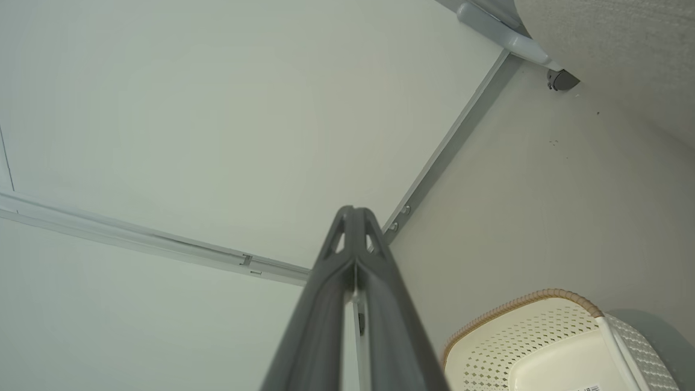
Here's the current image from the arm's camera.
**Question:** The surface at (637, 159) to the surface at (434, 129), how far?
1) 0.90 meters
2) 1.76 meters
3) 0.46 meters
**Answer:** 3)

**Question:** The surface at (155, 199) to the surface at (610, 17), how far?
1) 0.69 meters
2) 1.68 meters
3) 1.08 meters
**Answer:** 3)

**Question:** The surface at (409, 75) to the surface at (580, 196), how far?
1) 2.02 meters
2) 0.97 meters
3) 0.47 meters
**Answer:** 3)

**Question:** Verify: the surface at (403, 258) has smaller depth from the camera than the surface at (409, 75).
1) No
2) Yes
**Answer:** 1)

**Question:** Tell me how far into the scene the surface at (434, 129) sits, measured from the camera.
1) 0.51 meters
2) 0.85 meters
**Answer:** 2)

